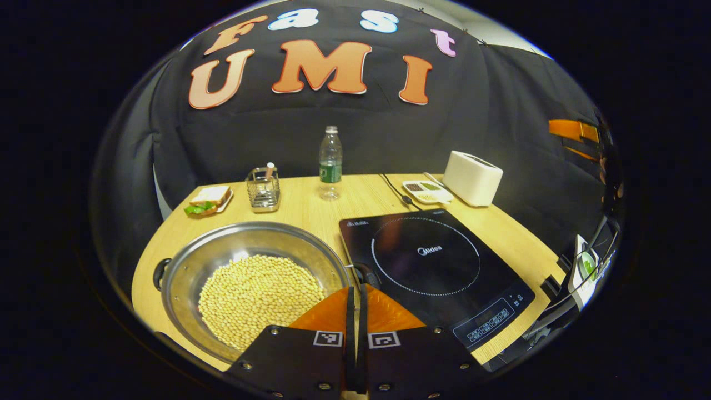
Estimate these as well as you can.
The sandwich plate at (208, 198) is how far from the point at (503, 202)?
Approximately 53.0 in

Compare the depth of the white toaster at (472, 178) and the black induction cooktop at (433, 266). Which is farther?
The white toaster

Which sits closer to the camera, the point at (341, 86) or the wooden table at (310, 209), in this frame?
The wooden table at (310, 209)

